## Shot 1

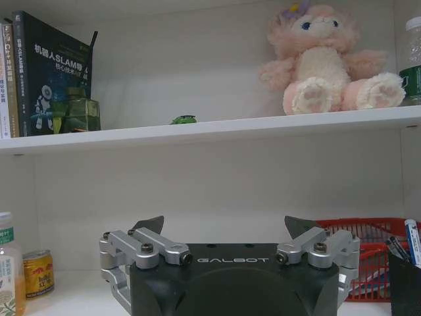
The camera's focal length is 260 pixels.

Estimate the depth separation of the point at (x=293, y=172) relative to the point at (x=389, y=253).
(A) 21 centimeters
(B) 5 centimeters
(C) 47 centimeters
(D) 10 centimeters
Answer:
A
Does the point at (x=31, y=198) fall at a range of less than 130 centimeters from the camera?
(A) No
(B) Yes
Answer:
B
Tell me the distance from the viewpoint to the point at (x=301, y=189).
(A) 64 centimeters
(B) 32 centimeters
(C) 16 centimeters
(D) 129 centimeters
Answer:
A
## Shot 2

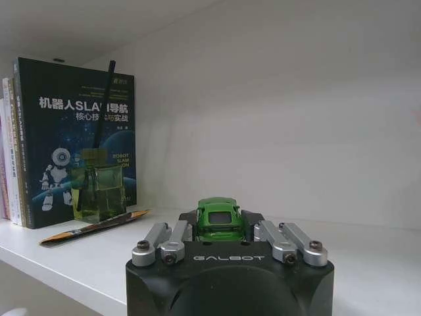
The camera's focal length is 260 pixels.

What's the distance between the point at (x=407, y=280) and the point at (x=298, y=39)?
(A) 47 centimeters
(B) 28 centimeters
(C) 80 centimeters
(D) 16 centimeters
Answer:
B
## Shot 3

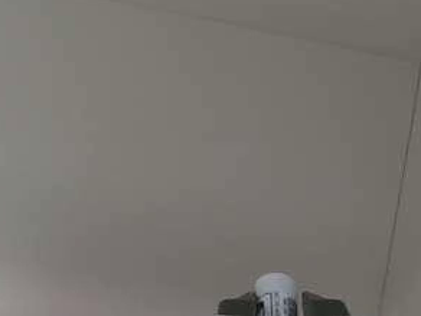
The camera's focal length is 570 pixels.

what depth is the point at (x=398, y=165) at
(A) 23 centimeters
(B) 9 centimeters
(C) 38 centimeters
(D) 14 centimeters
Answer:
C
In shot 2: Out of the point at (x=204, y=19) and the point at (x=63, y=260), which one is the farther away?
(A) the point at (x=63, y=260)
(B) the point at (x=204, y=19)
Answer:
B
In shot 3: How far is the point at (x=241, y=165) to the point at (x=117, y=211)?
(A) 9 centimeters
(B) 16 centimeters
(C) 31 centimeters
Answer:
A
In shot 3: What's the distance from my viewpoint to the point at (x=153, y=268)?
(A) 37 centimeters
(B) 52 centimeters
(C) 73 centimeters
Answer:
A
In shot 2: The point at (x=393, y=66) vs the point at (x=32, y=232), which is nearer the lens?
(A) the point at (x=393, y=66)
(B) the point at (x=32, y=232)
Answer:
A
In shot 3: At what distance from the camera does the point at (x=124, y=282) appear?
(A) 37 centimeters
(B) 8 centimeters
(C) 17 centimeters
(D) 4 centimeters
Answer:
A
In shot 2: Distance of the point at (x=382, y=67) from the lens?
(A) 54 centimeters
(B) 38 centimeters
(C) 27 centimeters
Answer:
C
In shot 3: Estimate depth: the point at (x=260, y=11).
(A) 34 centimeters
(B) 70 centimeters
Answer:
A
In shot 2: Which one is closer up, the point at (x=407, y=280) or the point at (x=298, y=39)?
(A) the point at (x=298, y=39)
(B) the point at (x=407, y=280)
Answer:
B
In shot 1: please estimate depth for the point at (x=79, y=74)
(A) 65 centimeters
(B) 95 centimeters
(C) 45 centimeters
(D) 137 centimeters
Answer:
A
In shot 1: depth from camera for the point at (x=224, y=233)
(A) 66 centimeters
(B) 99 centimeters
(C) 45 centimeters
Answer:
A
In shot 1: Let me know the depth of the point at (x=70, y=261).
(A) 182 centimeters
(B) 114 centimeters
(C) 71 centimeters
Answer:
C
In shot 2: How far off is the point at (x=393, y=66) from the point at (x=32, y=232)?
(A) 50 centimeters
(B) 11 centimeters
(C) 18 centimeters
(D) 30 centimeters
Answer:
A
